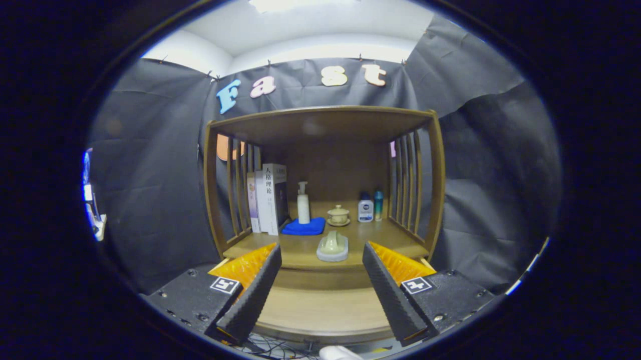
What's the distance to the scrub brush at <332, 247> from the camera position? Answer in centimetres. No need to be exact. Return JSON.
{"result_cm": 34}
depth of the brown wooden slatted cabinet at <324, 119>
Answer in centimetres. No need to be exact. Return JSON.
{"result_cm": 37}
Is the gap between the camera and the spot at pixel <354, 247> smaller than 28 cm? Return JSON.
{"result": false}
distance from camera to the spot at pixel <250, 221>? Answer in centimetres. No need to be exact. Return JSON.
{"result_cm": 51}
Can you tell how far the spot at pixel <281, 100> is from the camera? Answer in centimetres. No need to be exact. Return JSON.
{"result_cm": 101}
please estimate depth for the spot at pixel <404, 194>
Answer in centimetres. No need to be exact. Return JSON.
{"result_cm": 48}
